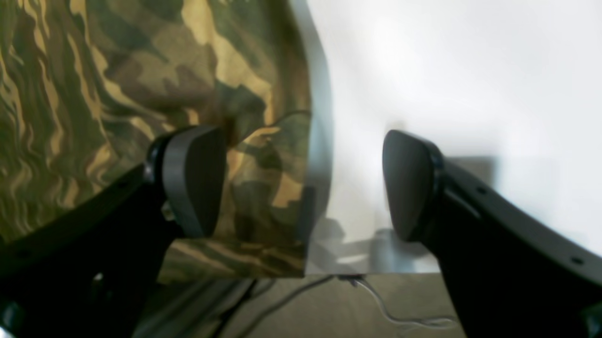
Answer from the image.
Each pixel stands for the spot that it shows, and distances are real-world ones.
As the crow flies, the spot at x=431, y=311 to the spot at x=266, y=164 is 1024mm.
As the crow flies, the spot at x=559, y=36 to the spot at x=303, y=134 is 93mm.
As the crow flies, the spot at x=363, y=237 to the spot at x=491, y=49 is 91mm.
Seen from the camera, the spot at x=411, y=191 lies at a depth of 77mm.
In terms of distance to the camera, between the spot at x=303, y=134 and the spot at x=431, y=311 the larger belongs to the spot at x=431, y=311.
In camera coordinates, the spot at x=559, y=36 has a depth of 81mm.
